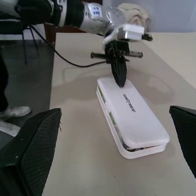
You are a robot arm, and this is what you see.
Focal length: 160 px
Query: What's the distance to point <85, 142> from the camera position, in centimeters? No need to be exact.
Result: 29cm
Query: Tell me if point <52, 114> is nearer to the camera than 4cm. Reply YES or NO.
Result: NO
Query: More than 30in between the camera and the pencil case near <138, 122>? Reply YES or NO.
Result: NO
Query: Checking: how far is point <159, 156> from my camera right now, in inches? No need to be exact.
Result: 11in
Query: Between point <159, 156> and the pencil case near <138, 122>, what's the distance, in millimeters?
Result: 68mm
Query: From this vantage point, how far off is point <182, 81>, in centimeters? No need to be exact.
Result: 48cm
